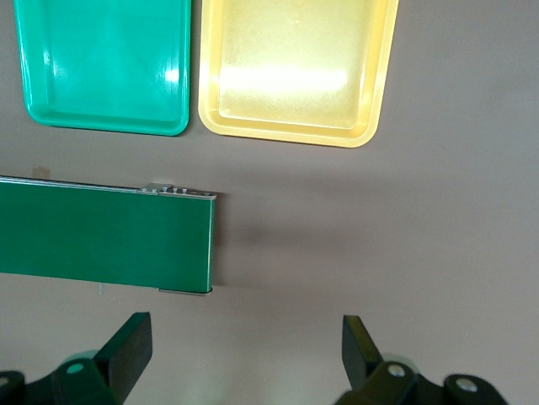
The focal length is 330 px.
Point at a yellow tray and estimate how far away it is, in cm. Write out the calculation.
Pixel: (292, 69)
Opposite edges: (201, 66), (385, 74)
Apparent size = sqrt((385 - 201)^2 + (74 - 66)^2) = 184 px
True size: about 26.6 cm
Depth = focal length * true size / apparent size = 330 * 26.6 / 184 = 47.7 cm
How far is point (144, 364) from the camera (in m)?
0.144
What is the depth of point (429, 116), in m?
0.496
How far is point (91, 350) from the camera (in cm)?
62.4
